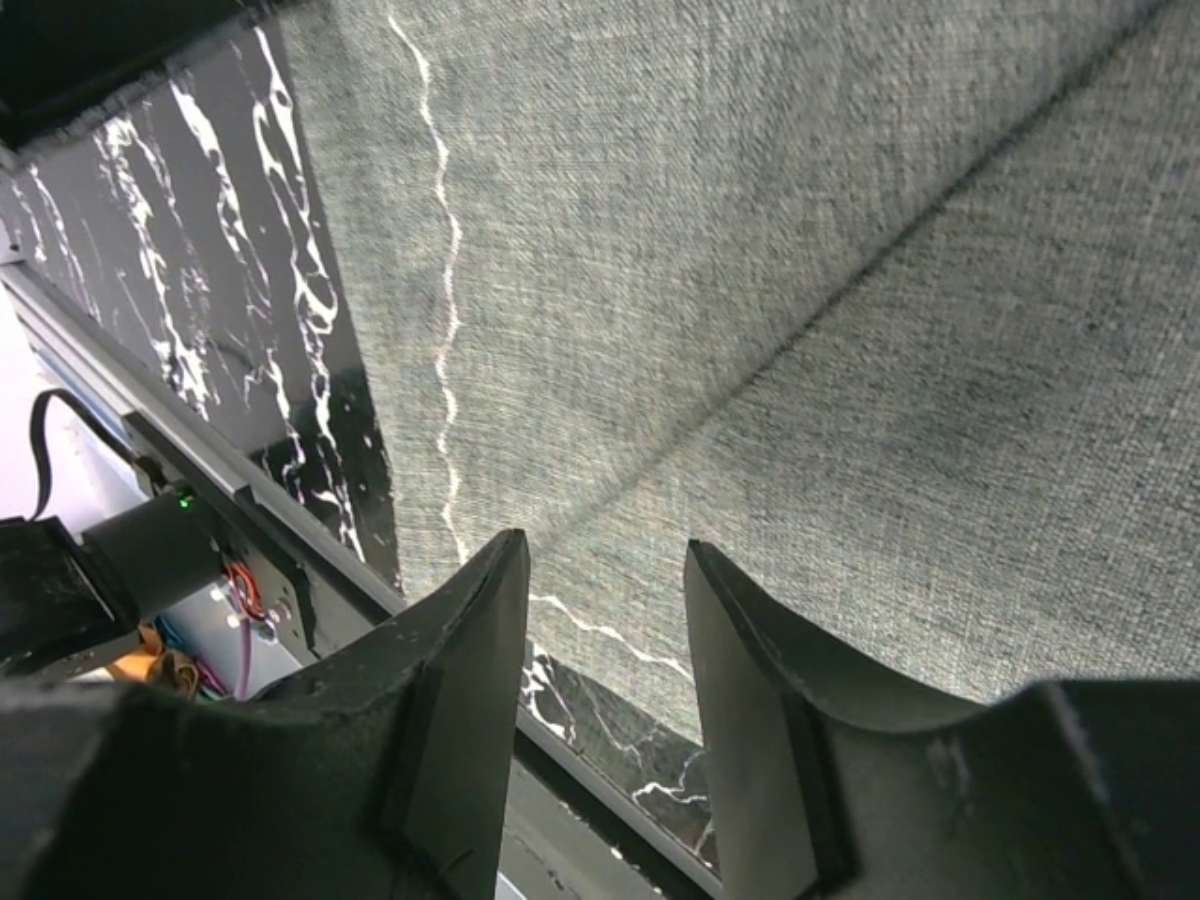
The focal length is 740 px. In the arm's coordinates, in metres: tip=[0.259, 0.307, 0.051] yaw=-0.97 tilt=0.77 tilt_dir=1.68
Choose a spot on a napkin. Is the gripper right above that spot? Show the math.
Napkin: pixel (750, 282)
Going straight down, the gripper lands at: (709, 474)
Offset right in the image ≈ 0.010 m
Offset up in the image ≈ 0.049 m
Image right, in the arm's axes = (cos(yaw), sin(yaw)) = (cos(-0.97), sin(-0.97)) = (0.565, -0.825)
Image up, in the arm's axes = (-sin(yaw), cos(yaw)) = (0.825, 0.565)
Move = offset right · image right + offset up · image up = 0.010 · (0.565, -0.825) + 0.049 · (0.825, 0.565) = (0.046, 0.019) m
Goal = tip + move = (0.259, 0.307) + (0.046, 0.019) = (0.305, 0.326) m
Length of the move = √(0.046² + 0.019²) = 0.050 m
Lined up (within 0.02 m)? 0.050 ≥ 0.02, so no
